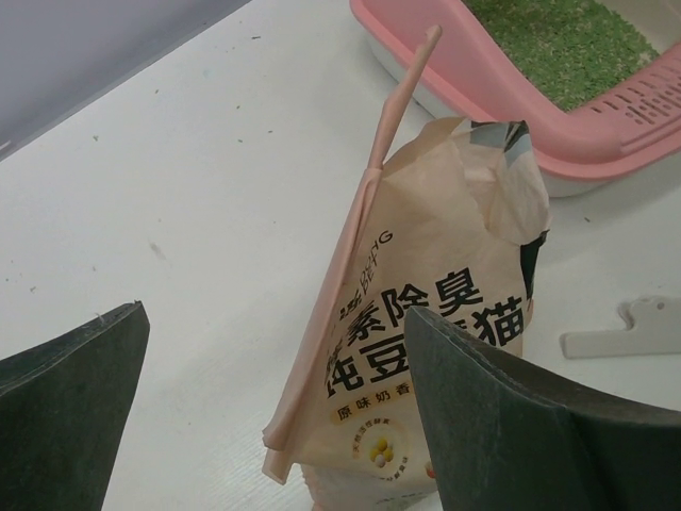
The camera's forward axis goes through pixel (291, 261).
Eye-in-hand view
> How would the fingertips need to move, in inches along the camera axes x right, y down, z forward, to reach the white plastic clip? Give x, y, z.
(11.9, 1.7, 8.7)
